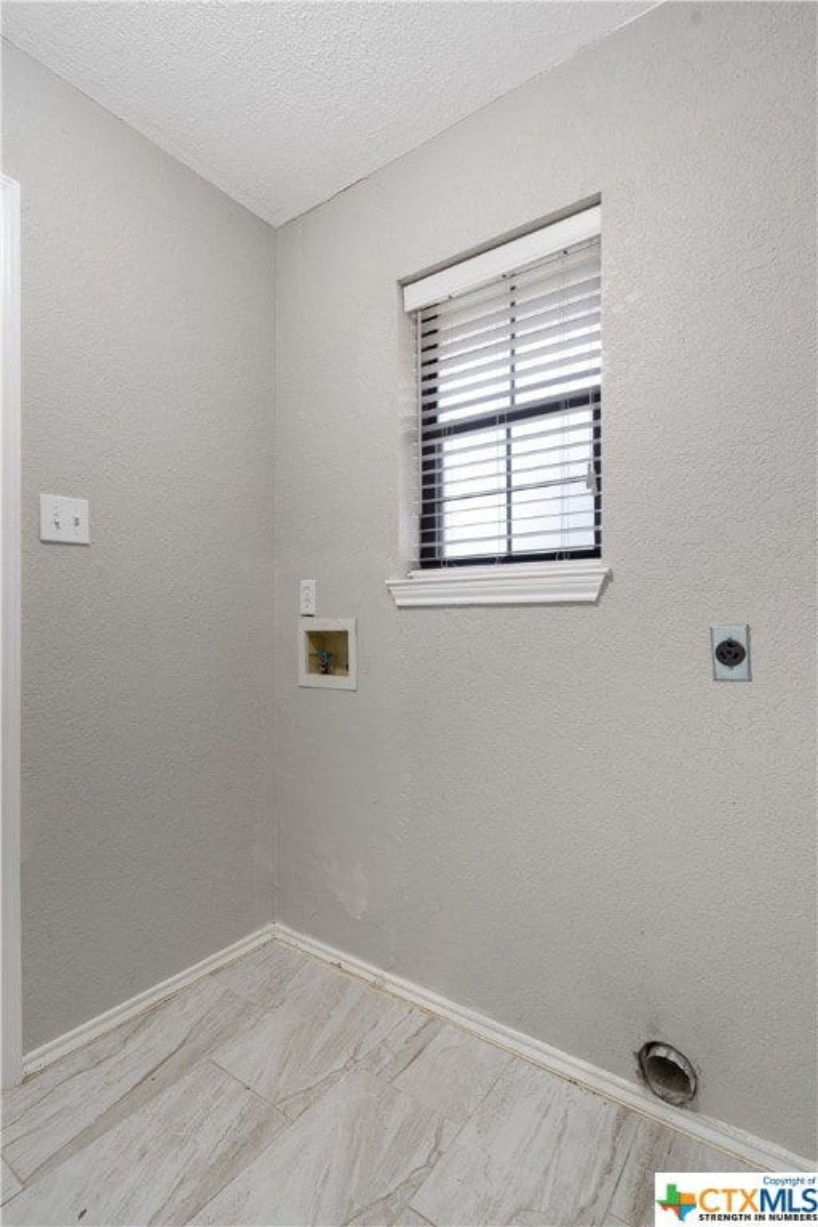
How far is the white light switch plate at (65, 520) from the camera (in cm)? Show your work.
Edge pixels: (65, 495), (65, 545)
Actual span ~ 12.5 cm
Apparent span = 545 - 495 = 50 px
Focal length ~ 600 px
Distance from the camera = focal length * actual span / apparent span = 600 * 12.5 / 50 = 150.0 cm
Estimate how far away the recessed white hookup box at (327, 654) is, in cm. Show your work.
Edge pixels: (327, 618), (327, 688)
Actual span ~ 22.3 cm
Apparent span = 688 - 618 = 70 px
Distance from the camera = focal length * actual span / apparent span = 600 * 22.3 / 70 = 191.1 cm
